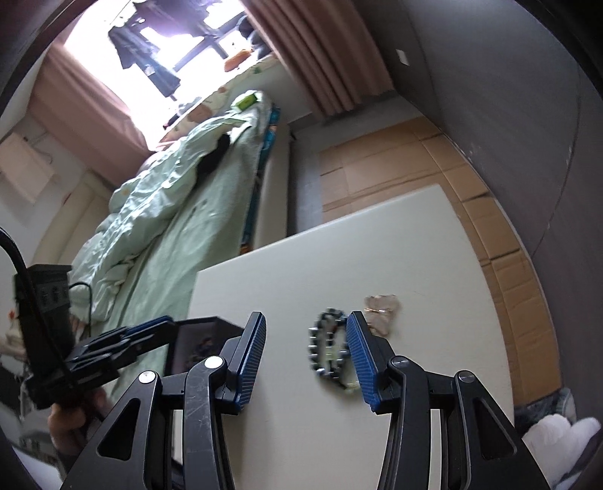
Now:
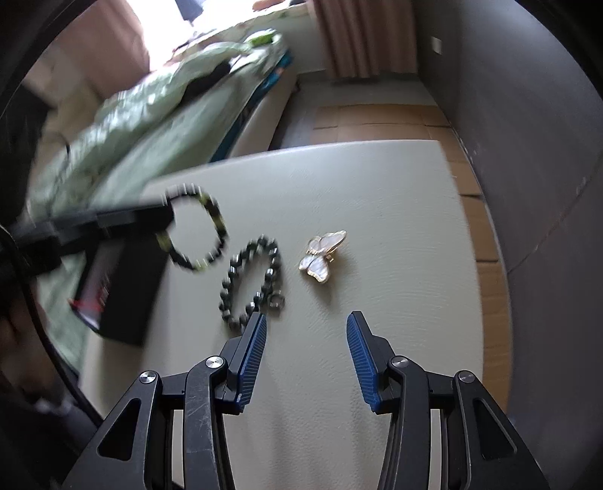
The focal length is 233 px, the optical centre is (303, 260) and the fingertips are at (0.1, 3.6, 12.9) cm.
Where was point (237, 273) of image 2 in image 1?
[319, 339]
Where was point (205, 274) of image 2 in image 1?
[289, 345]
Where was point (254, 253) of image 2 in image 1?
[327, 322]
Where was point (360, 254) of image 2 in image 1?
[405, 304]
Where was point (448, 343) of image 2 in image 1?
[477, 352]
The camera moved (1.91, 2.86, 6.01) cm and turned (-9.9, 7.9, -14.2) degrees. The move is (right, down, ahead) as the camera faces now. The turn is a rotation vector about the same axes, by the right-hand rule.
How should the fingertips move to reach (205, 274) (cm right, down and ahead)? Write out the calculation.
Same point in image 1: (289, 345)
Lens distortion: too large to triangulate
Depth ≈ 19.9 cm
Right of the camera ≈ -9.0 cm
Down from the camera ≈ 1.3 cm
From the fingertips = (right, down, depth) - fingertips = (-9.0, 1.3, 19.9) - (0.1, 3.6, 12.9) = (-9.1, -2.3, 7.0) cm
Is that point where the fingertips would close? no
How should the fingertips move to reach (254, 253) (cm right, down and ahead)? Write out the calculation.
Same point in image 1: (327, 322)
Lens distortion: small
Without the rotation = (327, 322) rotated by (9.9, -7.9, 14.2) degrees = (284, 281)
Shift in x = 284 - 254 = 30 px
Pixels from centre = 284 - 303 = -19 px
Depth = (focal length * move right - pixels from centre * move ahead) / shift = (233 * 1.91 - (-19) * 6.01) / 30 = (445.03 - (-114.19)) / 30 = 559.22 / 30 = 18.6 cm
Right of the camera = (x - centre x) * depth / focal length = (254 - 303) * 18.6 / 233 = -3.9 cm
Down from the camera = (y - centre y) * depth / focal length = (253 - 260) * 18.6 / 233 = -0.6 cm
From the fingertips = (right, down, depth) - fingertips = (-3.9, -0.6, 18.6) - (0.1, 3.6, 12.9) = (-4.0, -4.2, 5.7) cm
Is that point where the fingertips would close? no
